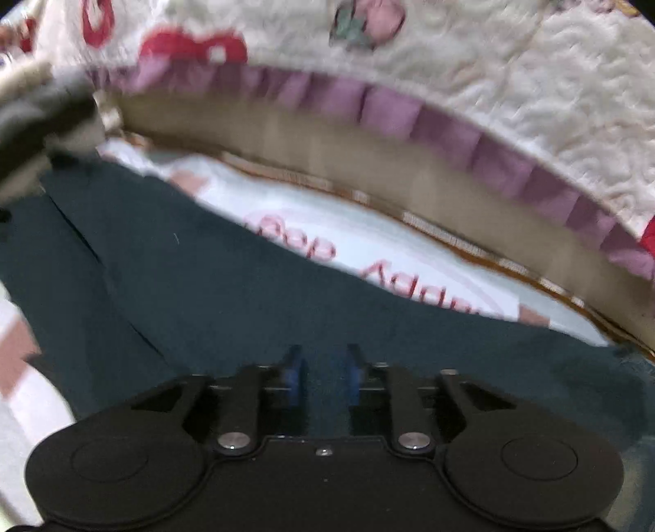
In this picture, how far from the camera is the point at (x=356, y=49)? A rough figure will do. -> About 9 inches from the camera.
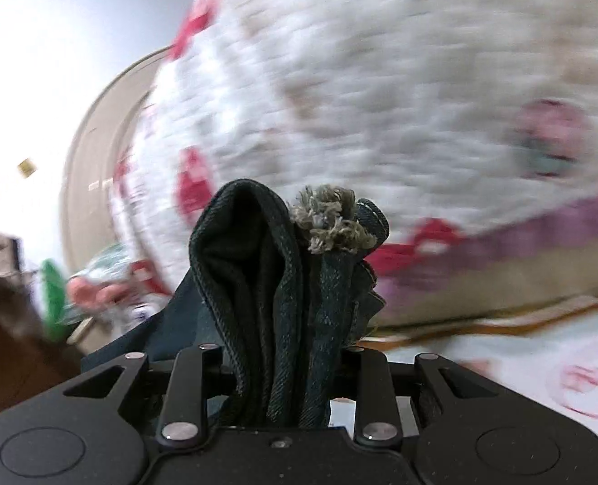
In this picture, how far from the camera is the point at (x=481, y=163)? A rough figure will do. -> About 10 inches from the camera.
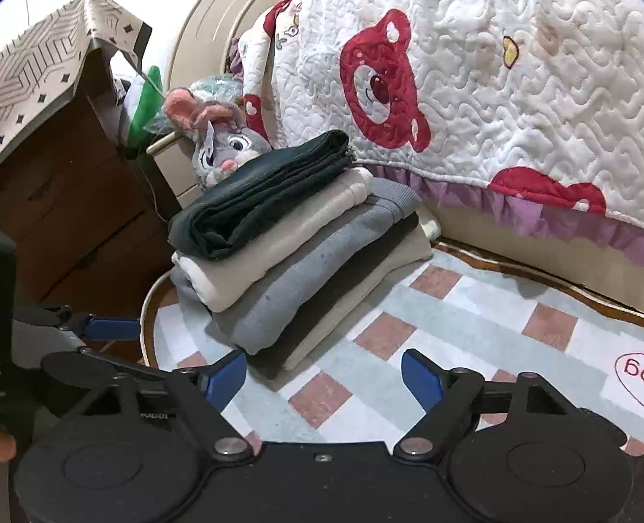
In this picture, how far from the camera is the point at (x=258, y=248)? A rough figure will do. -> About 15 inches from the camera.
